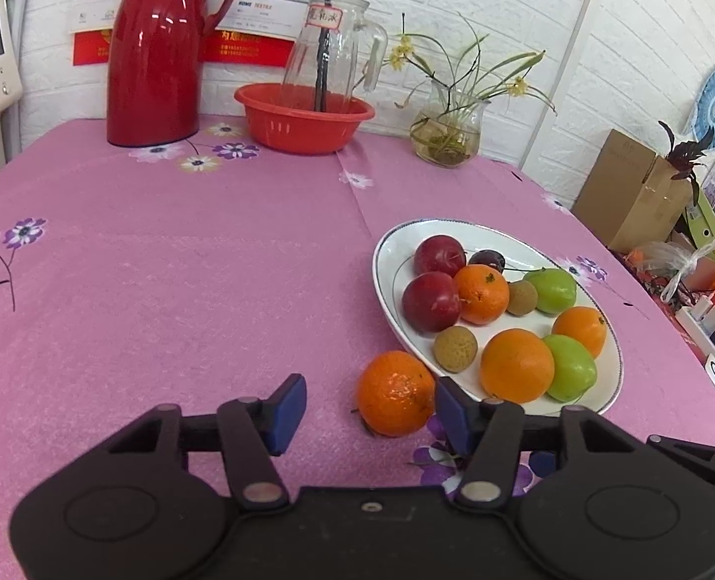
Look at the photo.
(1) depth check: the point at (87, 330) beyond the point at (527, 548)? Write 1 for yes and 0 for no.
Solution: 1
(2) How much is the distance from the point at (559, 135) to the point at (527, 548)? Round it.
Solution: About 80 cm.
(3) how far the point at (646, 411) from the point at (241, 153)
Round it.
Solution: About 50 cm.
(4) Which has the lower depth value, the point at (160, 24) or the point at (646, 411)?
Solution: The point at (646, 411).
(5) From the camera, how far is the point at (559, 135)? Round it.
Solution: About 63 cm.
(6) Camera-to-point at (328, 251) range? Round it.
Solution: About 29 cm.
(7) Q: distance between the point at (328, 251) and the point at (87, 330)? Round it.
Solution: About 19 cm.
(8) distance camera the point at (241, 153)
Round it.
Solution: About 40 cm.
